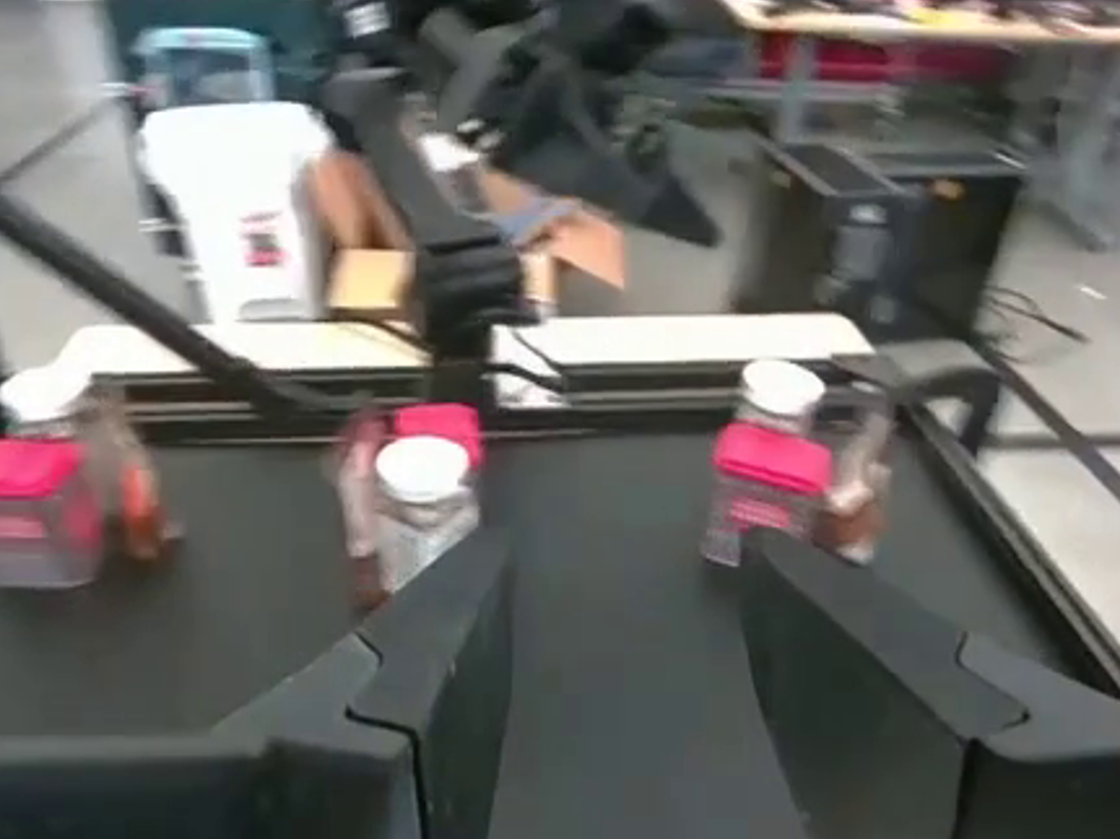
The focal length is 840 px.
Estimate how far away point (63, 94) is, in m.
4.351
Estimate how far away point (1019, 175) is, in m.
2.378
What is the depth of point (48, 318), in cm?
240.5
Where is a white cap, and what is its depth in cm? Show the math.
Pixel: (422, 466)
Opposite edges: (378, 470), (466, 470)
Span in the image = 466 - 378 = 88 px
True span ≈ 4.8 cm
Distance = focal length * true span / span in the image = 840 * 4.8 / 88 = 45.8 cm
